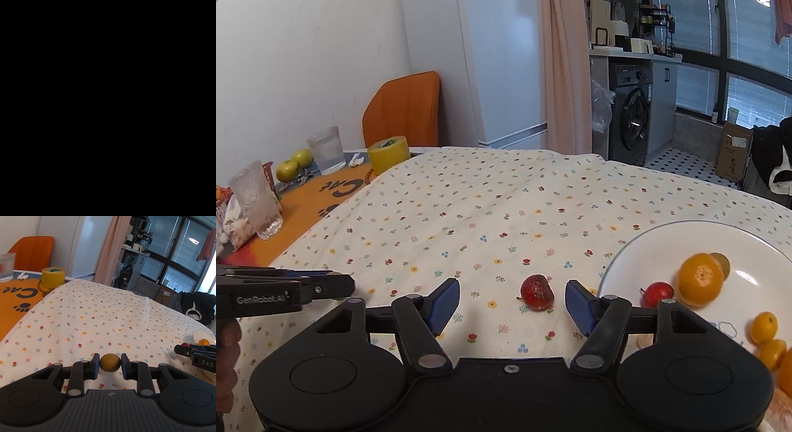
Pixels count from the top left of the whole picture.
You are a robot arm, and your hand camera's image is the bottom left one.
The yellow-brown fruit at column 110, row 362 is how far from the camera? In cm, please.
Around 13.0 cm.
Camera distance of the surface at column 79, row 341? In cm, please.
Around 21.3 cm.
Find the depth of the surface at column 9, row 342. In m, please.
Around 0.157 m.
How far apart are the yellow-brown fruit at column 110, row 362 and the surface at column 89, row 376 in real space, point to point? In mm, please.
Around 37 mm.
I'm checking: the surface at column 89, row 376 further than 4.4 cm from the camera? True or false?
True.
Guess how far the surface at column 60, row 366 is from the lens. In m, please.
Around 0.091 m.
